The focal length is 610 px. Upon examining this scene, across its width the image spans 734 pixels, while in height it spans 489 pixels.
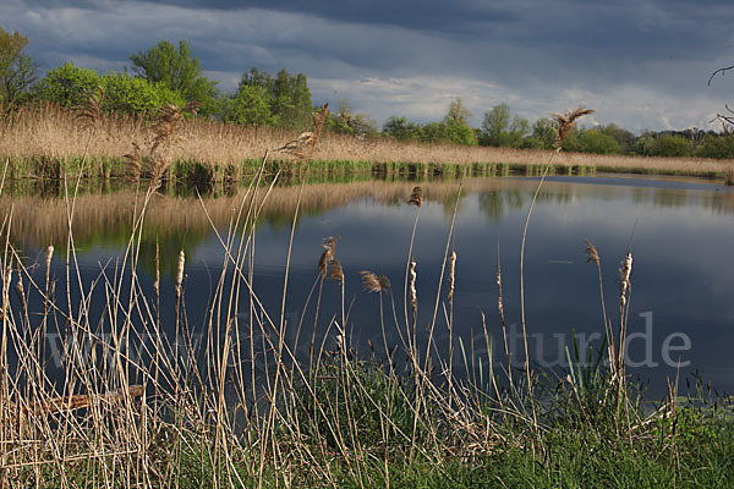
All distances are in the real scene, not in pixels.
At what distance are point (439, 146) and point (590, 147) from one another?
29504 mm

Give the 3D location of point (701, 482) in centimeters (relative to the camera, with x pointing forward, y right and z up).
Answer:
(155, 84, -60)

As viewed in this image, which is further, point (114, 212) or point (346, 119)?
point (346, 119)

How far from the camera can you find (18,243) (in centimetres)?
514

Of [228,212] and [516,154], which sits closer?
[228,212]

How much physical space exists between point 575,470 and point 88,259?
4296mm

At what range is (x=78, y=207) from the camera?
7.88 m

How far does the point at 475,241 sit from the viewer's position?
21.3ft

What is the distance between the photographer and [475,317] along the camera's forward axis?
3684mm

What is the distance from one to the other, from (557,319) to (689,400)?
1.79 meters

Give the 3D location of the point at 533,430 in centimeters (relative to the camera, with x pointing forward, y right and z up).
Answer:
(190, 52, -58)

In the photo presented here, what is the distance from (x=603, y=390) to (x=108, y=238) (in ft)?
16.3

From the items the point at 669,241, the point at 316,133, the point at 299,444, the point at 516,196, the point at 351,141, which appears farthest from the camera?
the point at 351,141

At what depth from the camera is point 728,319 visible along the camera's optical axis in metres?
3.91

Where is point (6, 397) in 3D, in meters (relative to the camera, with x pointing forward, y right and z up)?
(1.61, -0.94, -0.40)

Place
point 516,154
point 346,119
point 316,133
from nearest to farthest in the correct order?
point 316,133 < point 516,154 < point 346,119

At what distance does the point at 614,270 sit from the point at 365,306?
2.47 metres

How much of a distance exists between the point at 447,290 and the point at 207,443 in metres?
2.86

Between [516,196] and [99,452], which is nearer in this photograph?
[99,452]

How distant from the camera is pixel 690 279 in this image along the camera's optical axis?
5051 millimetres

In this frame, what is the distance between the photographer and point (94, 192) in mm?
9422

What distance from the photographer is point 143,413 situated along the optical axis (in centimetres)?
158

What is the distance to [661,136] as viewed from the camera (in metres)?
43.0
